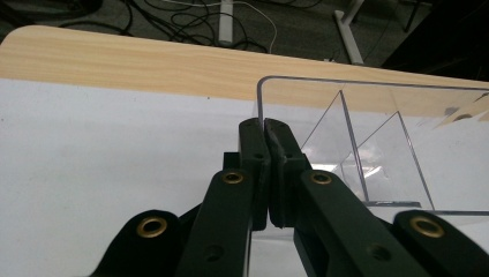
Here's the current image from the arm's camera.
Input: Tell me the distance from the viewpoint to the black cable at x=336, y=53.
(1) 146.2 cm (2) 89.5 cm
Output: (1)
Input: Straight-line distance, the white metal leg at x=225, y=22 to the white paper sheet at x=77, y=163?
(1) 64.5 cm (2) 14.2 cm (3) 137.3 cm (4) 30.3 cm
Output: (3)
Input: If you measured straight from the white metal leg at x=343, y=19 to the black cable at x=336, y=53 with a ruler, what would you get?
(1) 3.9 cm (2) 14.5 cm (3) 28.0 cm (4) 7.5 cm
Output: (3)
